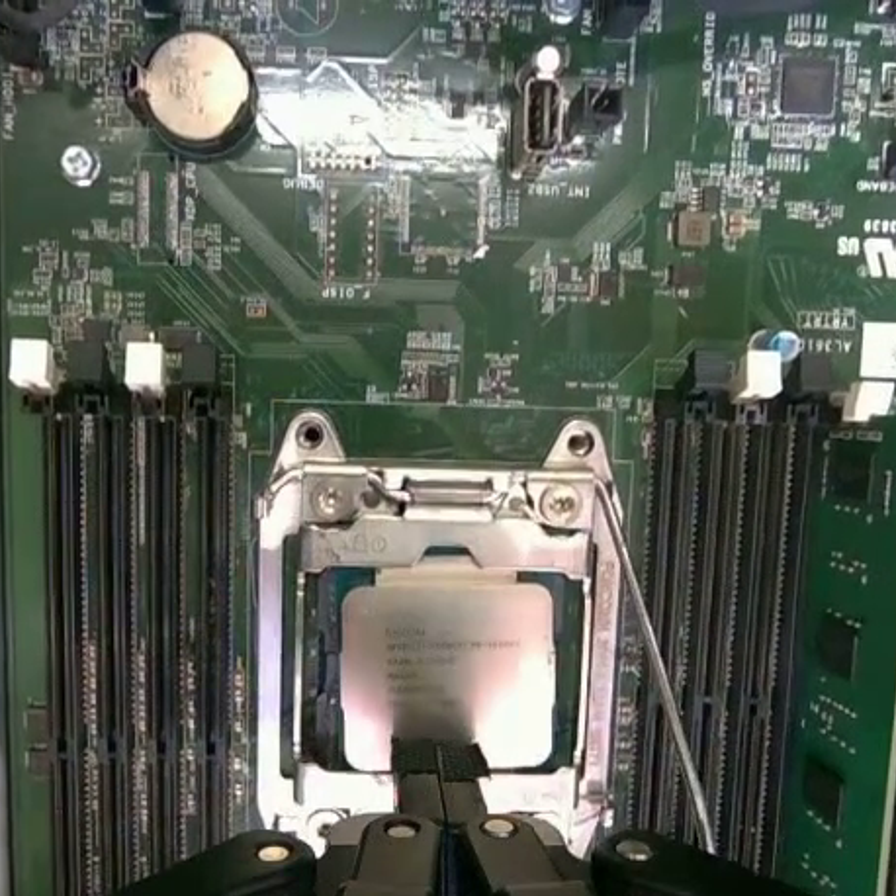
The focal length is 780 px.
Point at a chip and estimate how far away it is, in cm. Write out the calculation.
Position in the image: (808, 79)
Edge pixels: (808, 57), (808, 116)
Size in pixels = 116 - 57 = 59 px
Actual size ≈ 1.2 cm
Depth = focal length × actual size / size in pixels = 780 × 1.2 / 59 = 15.9 cm
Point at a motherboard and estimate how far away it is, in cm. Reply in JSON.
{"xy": [386, 288], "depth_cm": 15.9}
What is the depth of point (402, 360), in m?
0.161
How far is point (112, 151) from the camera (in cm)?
15.4
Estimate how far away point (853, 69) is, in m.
0.159
